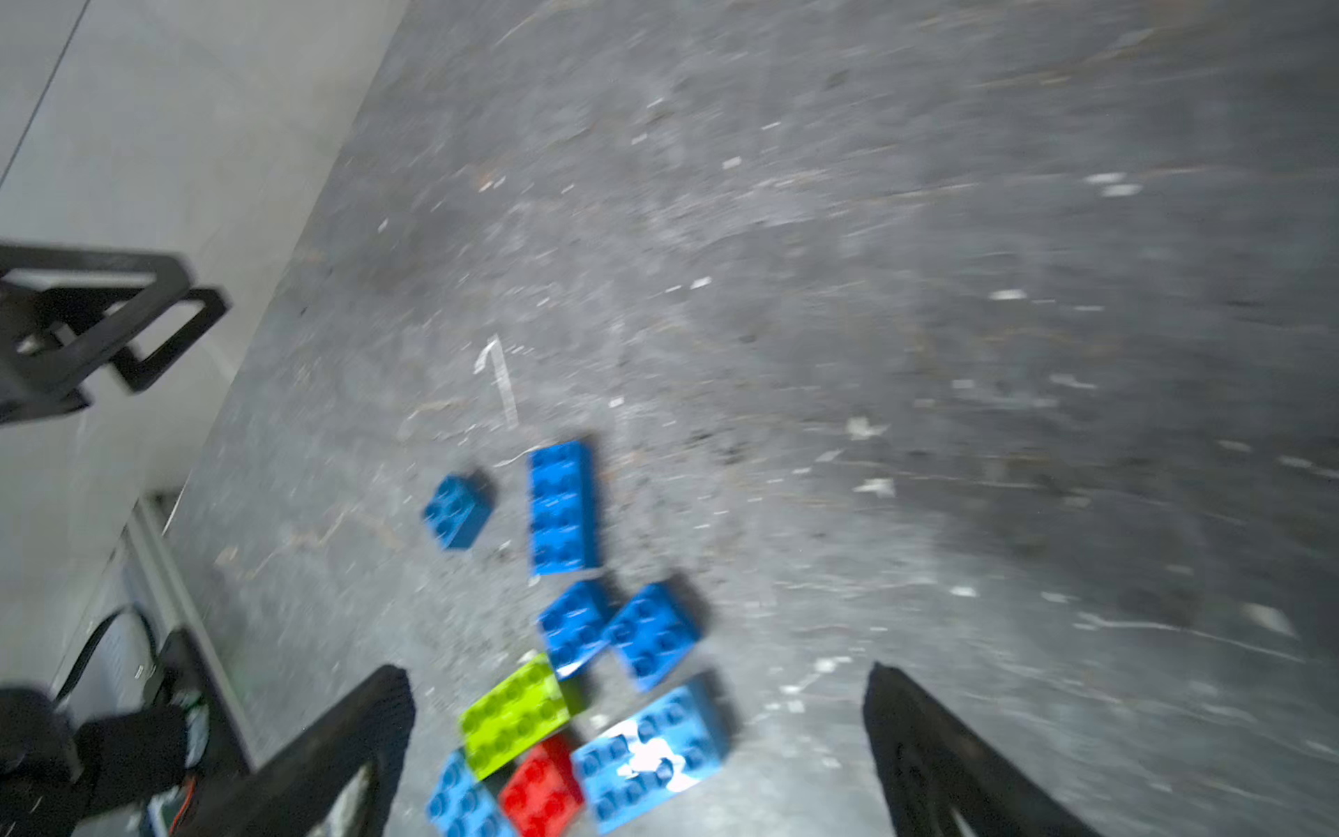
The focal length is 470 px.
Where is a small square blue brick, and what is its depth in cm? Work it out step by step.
Position in the image: (653, 635)
Edges: (622, 656), (683, 613)
Size in pixels = sqrt((683 - 622)^2 + (656 - 613)^2) = 75 px
Actual size: about 3.4 cm
Distance = focal length * actual size / size in pixels = 470 * 3.4 / 75 = 21.3 cm
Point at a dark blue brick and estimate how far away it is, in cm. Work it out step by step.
Position in the image: (457, 513)
Edges: (439, 541), (472, 488)
Size in pixels = sqrt((472 - 439)^2 + (541 - 488)^2) = 62 px
Actual size: about 3.6 cm
Distance = focal length * actual size / size in pixels = 470 * 3.6 / 62 = 27.3 cm
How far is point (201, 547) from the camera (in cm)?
45.3
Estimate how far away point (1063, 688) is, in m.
0.16
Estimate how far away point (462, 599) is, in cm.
29.0
